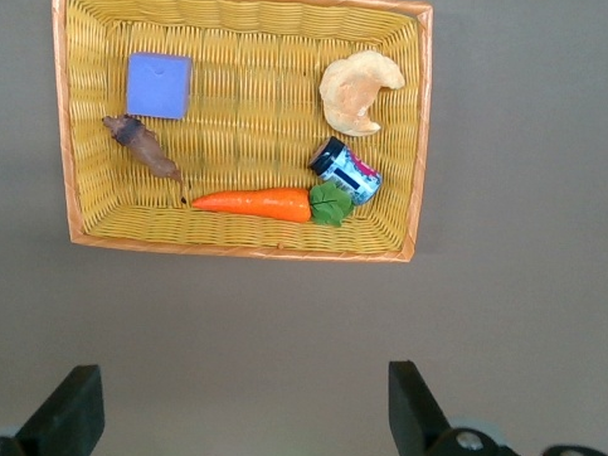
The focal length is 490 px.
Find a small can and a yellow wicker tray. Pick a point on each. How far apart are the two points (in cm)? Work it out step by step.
Small can: pixel (334, 161), depth ≈ 55.3 cm
Yellow wicker tray: pixel (261, 48), depth ≈ 56.6 cm
Gap in the image plane ≈ 15.7 cm
Depth gap = 56.6 - 55.3 = 1.3 cm
Distance = √(gap in the image plane² + depth gap²) = √(15.7² + 1.3²) = 15.8 cm
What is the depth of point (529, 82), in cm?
58.5
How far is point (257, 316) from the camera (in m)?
0.64
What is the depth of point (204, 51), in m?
0.56
